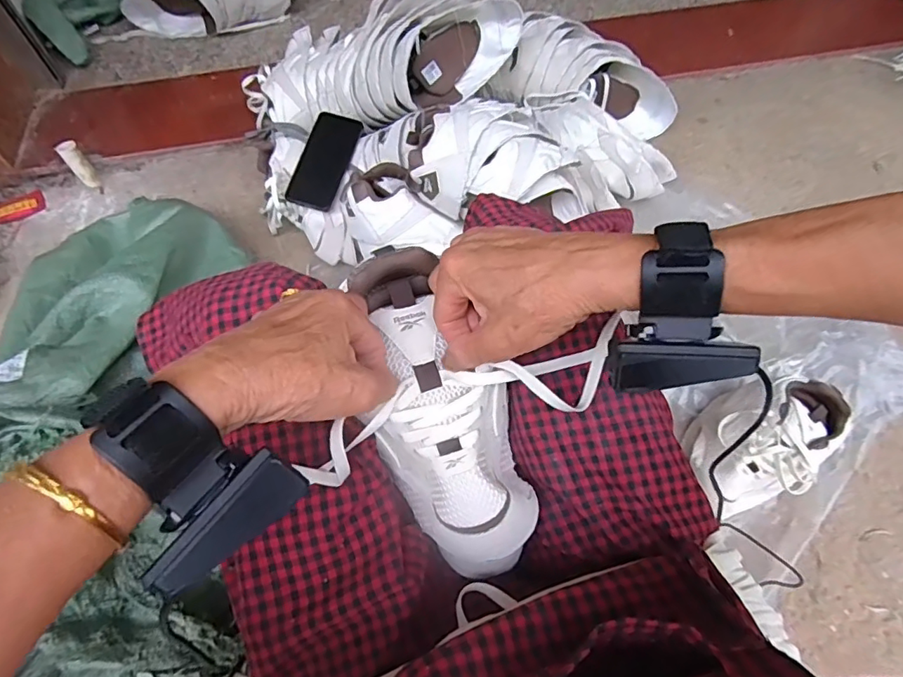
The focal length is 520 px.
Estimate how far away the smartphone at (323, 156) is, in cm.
80.6
